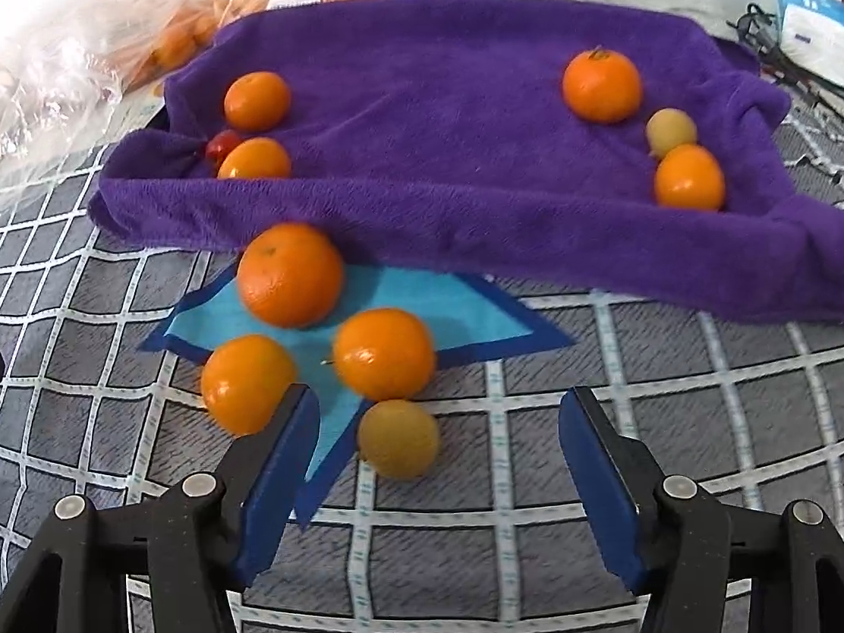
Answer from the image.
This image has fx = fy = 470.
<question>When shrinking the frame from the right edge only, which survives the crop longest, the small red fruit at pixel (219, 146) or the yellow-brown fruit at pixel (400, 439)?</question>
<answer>the small red fruit</answer>
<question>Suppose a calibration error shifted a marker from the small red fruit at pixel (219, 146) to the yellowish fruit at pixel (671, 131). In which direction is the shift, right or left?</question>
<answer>right</answer>
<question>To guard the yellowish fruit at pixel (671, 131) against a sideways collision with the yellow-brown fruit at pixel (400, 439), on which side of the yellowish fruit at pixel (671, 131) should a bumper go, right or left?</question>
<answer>left</answer>
